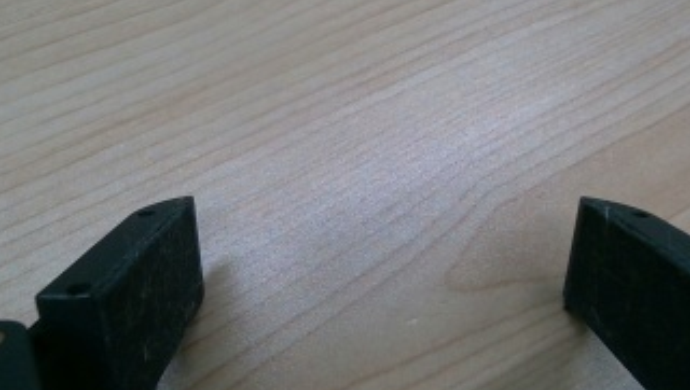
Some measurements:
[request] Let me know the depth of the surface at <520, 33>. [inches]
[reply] 5.6 in
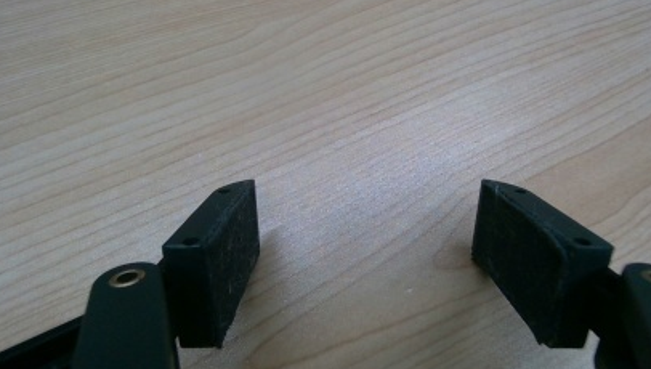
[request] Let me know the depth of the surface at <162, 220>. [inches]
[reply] 4.5 in
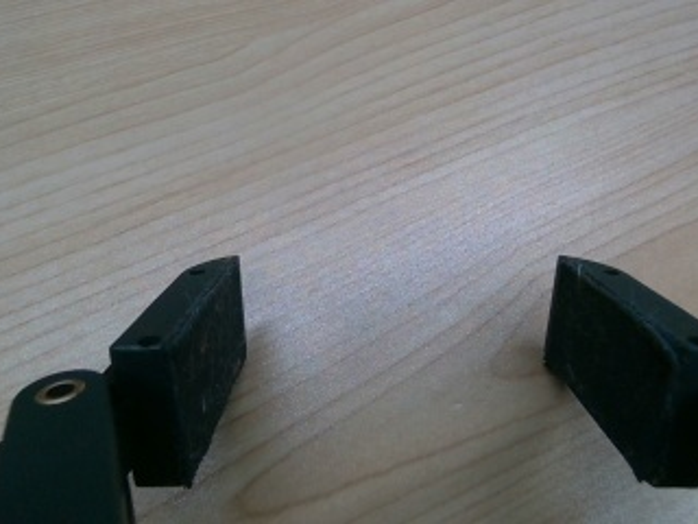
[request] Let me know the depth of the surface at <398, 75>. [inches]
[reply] 6.0 in
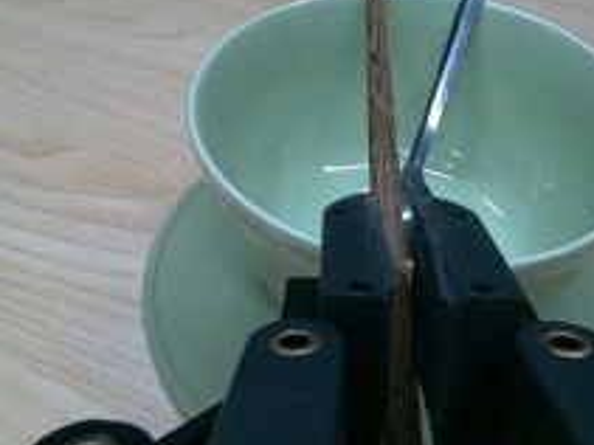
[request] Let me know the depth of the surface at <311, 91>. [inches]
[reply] 8.1 in
